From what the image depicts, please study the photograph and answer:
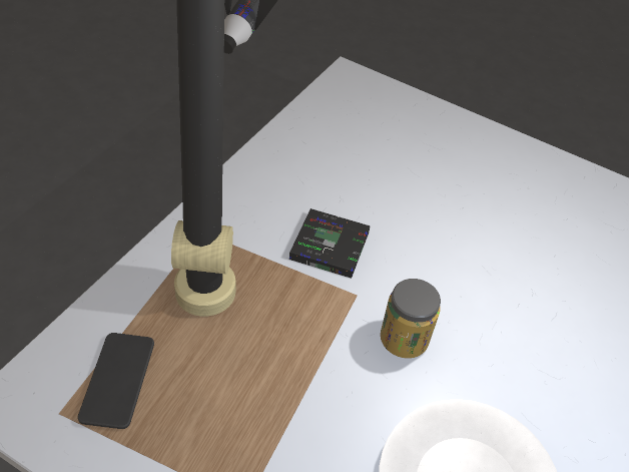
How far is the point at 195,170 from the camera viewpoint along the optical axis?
946 mm

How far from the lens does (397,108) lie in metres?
1.490

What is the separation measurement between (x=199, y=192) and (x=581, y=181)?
2.589 ft

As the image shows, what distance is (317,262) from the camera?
118.0 centimetres

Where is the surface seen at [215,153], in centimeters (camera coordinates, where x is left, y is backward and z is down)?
(12.7, -93.9, -10.6)

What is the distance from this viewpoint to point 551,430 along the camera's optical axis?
3.360 feet

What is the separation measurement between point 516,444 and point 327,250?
1.382 feet

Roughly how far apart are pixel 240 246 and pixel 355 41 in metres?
1.871

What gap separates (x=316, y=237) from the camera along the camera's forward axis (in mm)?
1210

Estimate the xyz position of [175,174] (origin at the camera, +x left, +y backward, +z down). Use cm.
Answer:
(43.9, -230.4, -19.3)

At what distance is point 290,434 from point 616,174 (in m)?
0.846

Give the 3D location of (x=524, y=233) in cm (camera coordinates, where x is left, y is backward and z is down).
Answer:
(-37.4, -127.9, -0.4)

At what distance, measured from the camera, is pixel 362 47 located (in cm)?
285.8

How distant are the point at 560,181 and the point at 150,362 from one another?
83.2cm

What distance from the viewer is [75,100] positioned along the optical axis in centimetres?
250.8

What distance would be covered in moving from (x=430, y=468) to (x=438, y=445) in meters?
0.037

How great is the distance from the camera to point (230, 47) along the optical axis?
3.831ft

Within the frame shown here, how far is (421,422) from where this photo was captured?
100.2cm
